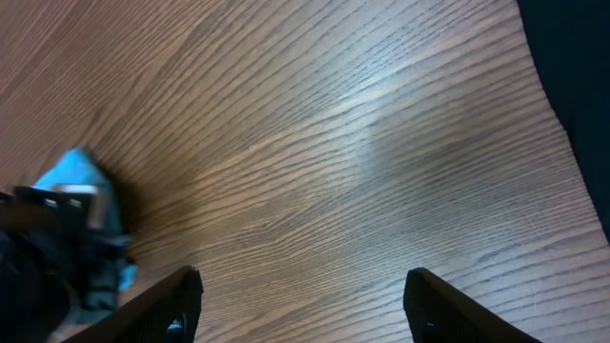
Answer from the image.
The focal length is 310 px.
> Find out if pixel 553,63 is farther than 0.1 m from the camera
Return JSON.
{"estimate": true}
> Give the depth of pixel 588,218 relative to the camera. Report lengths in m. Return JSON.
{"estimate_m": 0.218}
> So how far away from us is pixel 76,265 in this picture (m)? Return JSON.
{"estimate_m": 0.275}
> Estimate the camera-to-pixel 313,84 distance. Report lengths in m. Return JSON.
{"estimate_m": 0.259}
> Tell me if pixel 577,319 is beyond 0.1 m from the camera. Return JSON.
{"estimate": true}
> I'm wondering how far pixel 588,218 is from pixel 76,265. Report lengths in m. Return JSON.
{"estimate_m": 0.414}
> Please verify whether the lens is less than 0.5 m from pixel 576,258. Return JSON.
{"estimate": true}
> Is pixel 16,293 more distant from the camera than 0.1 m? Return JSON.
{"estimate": true}
